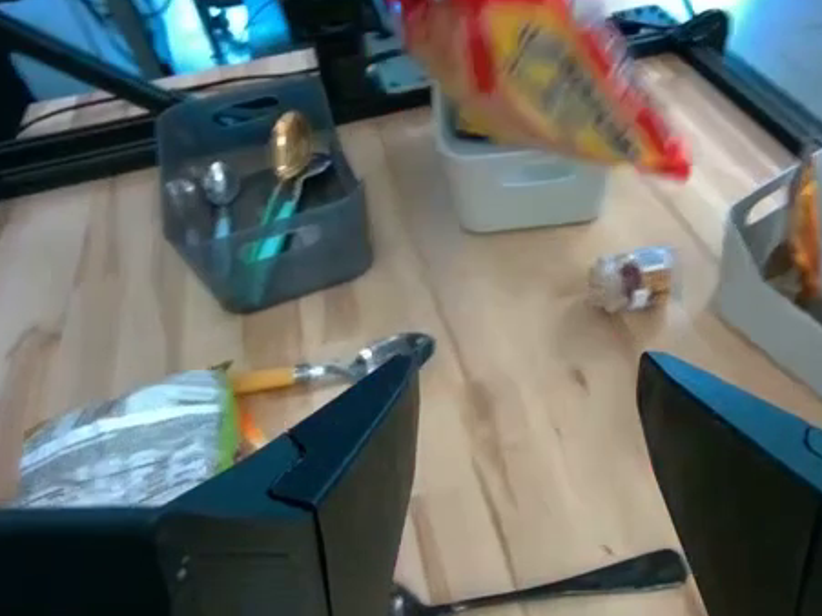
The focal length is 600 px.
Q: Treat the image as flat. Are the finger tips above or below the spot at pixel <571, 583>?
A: Above
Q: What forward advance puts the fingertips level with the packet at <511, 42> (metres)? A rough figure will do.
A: About 0.18 metres
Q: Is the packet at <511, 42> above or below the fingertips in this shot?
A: Above
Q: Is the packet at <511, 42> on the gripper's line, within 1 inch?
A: Nope
